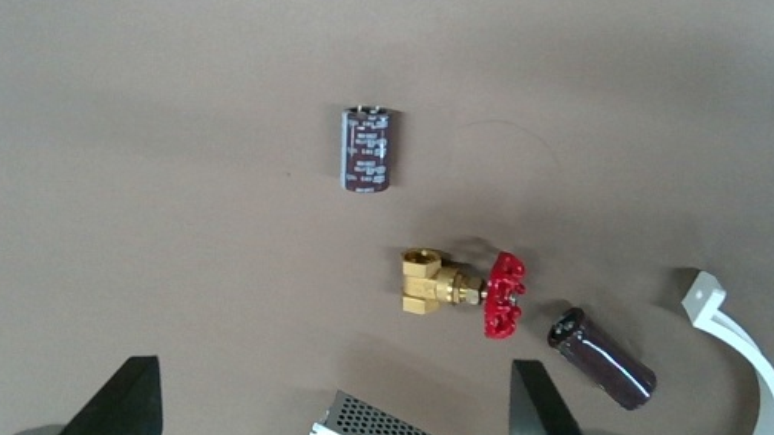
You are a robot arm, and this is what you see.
1. After exchanging the two side halves of this picture, would the right half contain the dark brown capacitor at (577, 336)?
No
2. In a copy of this image mirrored top-to-bottom, is the valve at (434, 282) to the left or right of the dark brown capacitor?
Left
